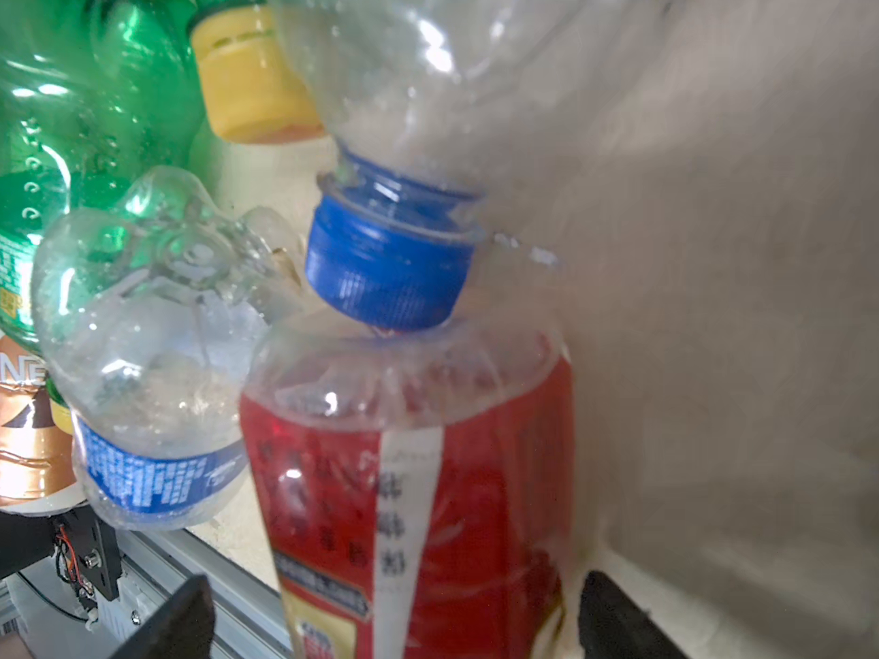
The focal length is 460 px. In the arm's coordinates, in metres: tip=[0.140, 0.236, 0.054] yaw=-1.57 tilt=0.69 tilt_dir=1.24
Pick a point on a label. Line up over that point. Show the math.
Label: pixel (151, 486)
Spot straight below the gripper: (389, 603)
Error right in the image: about -0.079 m
Error up in the image: about 0.001 m
Image right, in the arm's axes = (cos(yaw), sin(yaw)) = (cos(-1.57), sin(-1.57)) = (0.001, -1.000)
Image up, in the arm's axes = (-sin(yaw), cos(yaw)) = (1.000, 0.001)
Move = error right * image right + error up * image up = -0.079 * (0.001, -1.000) + 0.001 * (1.000, 0.001) = (0.001, 0.079) m
Goal = tip + move = (0.140, 0.236) + (0.001, 0.079) = (0.141, 0.315) m
Length of the move = sqrt(0.001^2 + 0.079^2) = 0.079 m
Lined up before moving (within 0.02 m)? 0.079 >= 0.02, so no
